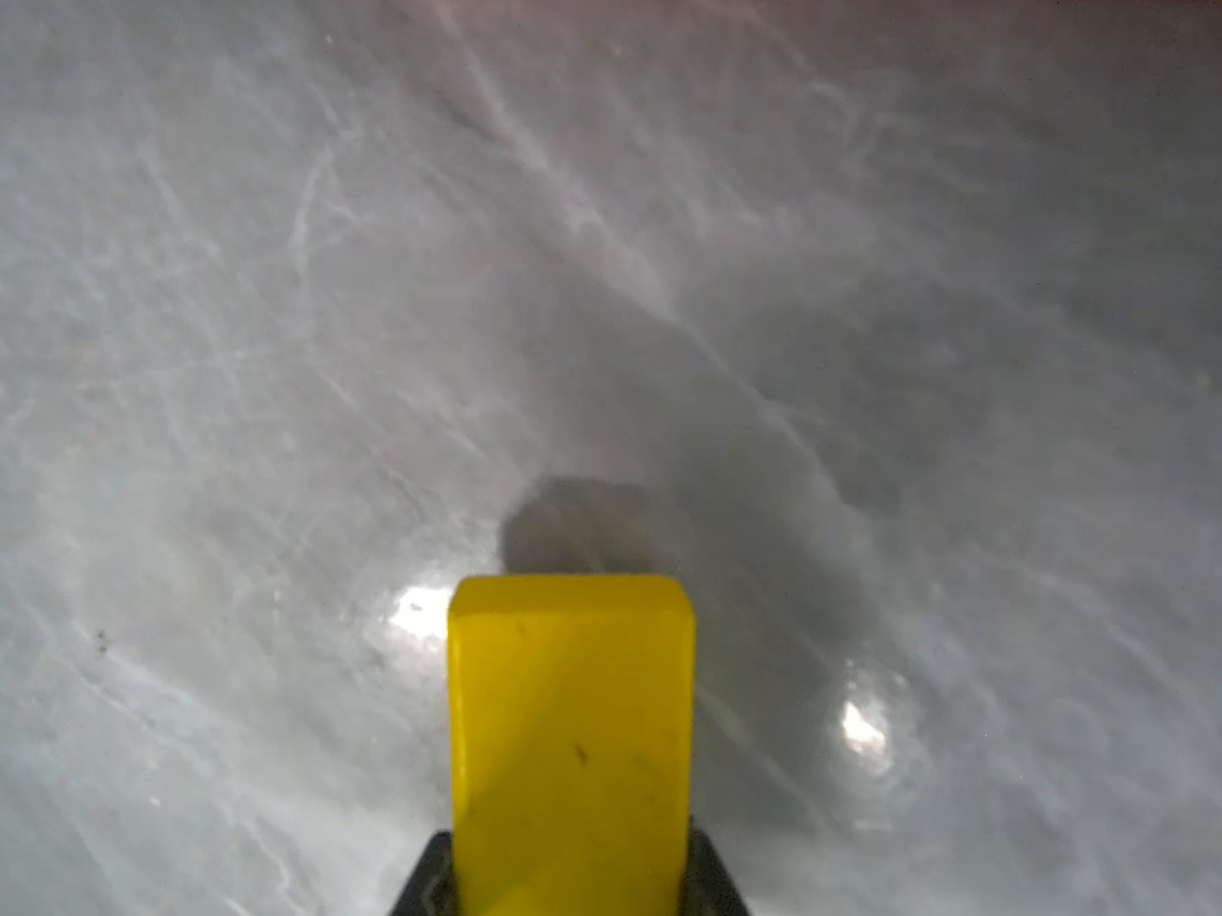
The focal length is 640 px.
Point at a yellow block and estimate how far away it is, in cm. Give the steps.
Location: (569, 652)
Endpoints: (455, 831), (687, 831)
Size in the image = 687 - 455 = 232 px
Actual size ≈ 3.0 cm
Distance from the camera = focal length * actual size / size in the image = 640 * 3.0 / 232 = 8.3 cm
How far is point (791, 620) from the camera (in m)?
0.091
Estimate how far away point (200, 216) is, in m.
0.091
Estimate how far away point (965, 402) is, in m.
0.081
